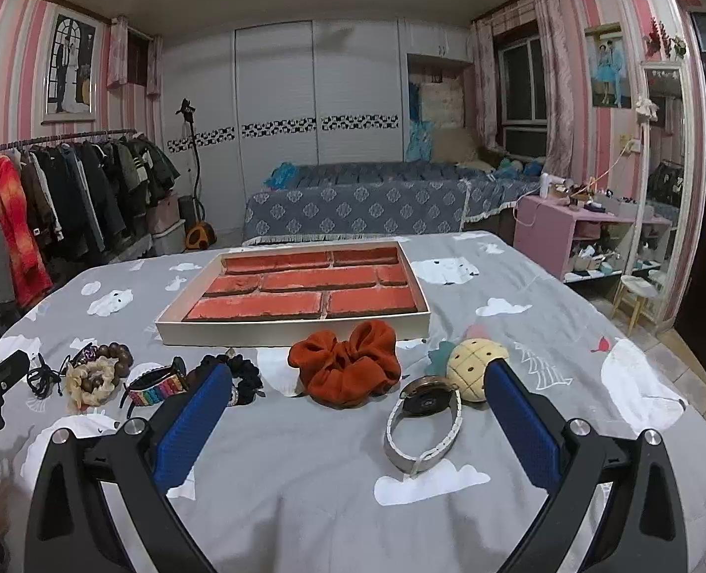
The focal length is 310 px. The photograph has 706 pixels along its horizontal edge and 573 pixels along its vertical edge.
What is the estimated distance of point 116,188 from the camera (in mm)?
1551

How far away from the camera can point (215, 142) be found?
10.068 ft

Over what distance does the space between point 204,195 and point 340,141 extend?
1.751 metres

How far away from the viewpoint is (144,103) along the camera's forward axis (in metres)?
2.437

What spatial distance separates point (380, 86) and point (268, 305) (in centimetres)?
352.0

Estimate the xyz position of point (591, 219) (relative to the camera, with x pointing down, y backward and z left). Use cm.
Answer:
(-36.9, -131.6, -134.4)

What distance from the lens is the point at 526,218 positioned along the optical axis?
1655 millimetres

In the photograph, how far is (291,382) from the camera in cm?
28.1

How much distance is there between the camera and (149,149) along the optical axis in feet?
6.579

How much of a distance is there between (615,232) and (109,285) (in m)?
2.505

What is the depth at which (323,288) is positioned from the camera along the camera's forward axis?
455 mm

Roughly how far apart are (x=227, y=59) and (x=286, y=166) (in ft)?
5.319

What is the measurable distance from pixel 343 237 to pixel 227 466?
1546 millimetres

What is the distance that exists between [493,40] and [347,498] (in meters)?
3.996

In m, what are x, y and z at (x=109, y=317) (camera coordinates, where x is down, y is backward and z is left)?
(0.055, -0.393, 0.408)

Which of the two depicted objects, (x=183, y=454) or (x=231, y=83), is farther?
(x=231, y=83)

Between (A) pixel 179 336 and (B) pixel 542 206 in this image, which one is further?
(B) pixel 542 206

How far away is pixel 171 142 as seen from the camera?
9.686ft

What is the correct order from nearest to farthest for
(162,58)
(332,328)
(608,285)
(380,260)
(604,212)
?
1. (332,328)
2. (380,260)
3. (604,212)
4. (608,285)
5. (162,58)

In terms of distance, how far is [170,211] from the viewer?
2690 millimetres

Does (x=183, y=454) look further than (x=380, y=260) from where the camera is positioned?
No

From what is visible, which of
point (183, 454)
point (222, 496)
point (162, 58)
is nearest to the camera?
point (183, 454)

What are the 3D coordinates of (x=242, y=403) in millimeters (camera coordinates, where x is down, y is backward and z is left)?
(107, -252, 100)
